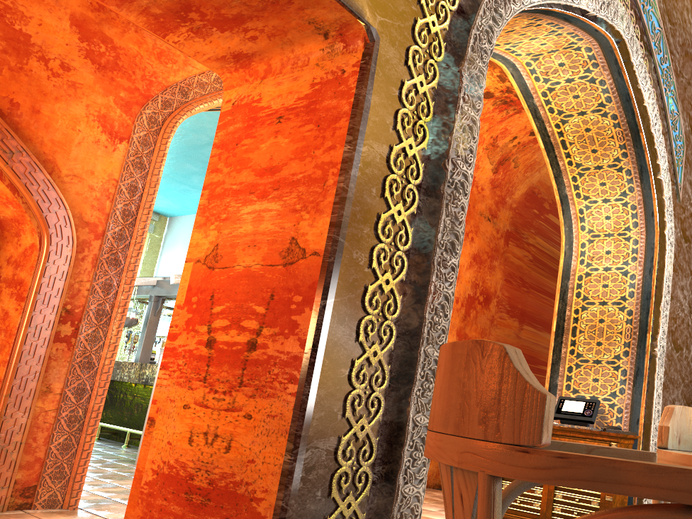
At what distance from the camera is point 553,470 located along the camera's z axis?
0.82m

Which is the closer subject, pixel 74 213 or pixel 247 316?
pixel 247 316

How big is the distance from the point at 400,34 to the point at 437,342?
1.52 meters

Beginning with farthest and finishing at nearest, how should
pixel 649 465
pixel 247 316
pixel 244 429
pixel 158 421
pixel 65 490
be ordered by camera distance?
1. pixel 65 490
2. pixel 158 421
3. pixel 247 316
4. pixel 244 429
5. pixel 649 465

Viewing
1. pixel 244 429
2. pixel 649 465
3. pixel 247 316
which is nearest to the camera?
pixel 649 465

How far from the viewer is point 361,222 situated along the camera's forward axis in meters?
2.81

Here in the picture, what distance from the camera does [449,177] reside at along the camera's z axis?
124 inches

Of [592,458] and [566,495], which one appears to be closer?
[592,458]

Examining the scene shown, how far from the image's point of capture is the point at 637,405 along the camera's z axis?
5537 mm

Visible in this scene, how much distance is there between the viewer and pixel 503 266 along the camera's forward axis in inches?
377

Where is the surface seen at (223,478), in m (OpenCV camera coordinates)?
(-0.50, 0.95, 2.76)

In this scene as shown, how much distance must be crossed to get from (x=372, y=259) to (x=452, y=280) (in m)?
0.51

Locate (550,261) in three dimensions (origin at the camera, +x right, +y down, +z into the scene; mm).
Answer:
(3739, 18, 10760)

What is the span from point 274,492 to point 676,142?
6001 mm

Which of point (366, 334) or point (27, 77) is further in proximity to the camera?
point (27, 77)

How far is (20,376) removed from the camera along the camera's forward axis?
4926 millimetres

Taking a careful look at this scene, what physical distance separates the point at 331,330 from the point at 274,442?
20.2 inches

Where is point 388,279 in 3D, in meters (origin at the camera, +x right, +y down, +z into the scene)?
(0.20, 0.10, 2.90)

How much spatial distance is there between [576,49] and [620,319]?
9.00 feet

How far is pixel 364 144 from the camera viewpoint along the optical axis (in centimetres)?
284

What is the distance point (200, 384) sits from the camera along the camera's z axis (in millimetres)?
3074

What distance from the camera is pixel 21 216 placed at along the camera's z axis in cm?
511

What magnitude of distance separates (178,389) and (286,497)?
37.6 inches
